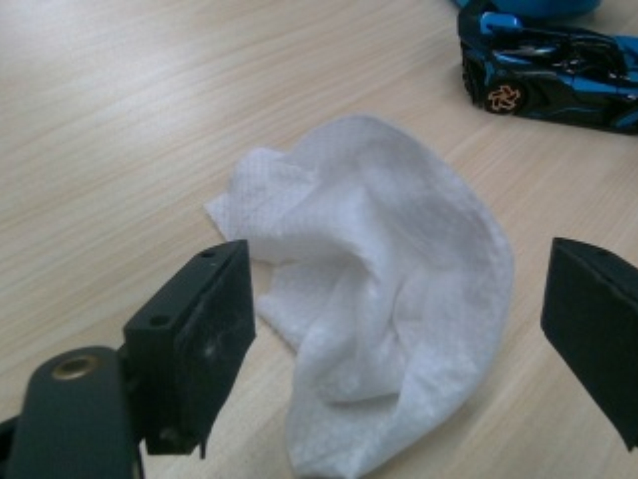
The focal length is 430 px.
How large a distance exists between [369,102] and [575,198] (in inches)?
4.66

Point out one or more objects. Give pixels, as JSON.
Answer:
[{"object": "crumpled white tissue", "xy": [373, 290]}]

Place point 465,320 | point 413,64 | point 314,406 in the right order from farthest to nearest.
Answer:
point 413,64 > point 314,406 > point 465,320

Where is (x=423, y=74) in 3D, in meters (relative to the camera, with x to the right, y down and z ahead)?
(0.064, -0.100, 0.258)

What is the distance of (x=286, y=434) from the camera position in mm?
138

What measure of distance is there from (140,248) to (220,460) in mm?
88

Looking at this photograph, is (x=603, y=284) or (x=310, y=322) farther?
(x=310, y=322)

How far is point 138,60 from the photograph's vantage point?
0.252 meters

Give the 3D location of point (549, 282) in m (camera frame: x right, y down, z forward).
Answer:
(0.053, 0.010, 0.094)

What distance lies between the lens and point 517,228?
0.623 ft

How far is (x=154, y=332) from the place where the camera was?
6.6cm

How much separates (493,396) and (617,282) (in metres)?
0.086

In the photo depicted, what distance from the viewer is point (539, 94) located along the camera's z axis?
0.224m

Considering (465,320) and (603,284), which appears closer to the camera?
(603,284)

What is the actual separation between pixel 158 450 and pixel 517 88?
23.2 centimetres

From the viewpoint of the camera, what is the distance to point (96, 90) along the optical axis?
0.236 metres

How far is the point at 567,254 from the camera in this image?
0.088 meters

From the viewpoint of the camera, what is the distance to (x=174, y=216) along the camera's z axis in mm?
188
